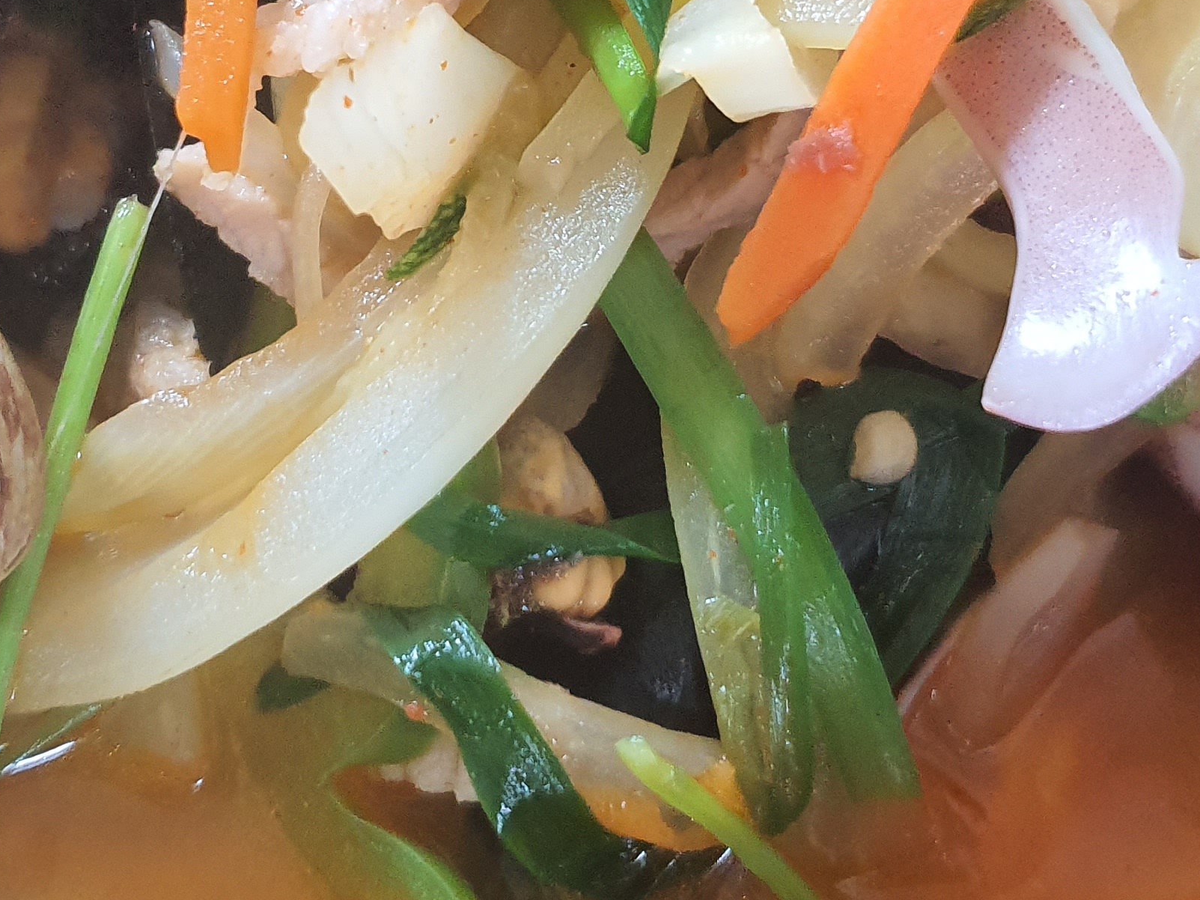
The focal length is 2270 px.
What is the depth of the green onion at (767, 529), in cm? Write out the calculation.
Endpoints: (634, 240), (804, 803)
Real size ≈ 3.7 cm
Size in the image = √((804 - 634)² + (803 - 240)²) = 588 px
Distance from the camera = focal length × real size / size in the image = 2270 × 3.7 / 588 = 14.3 cm
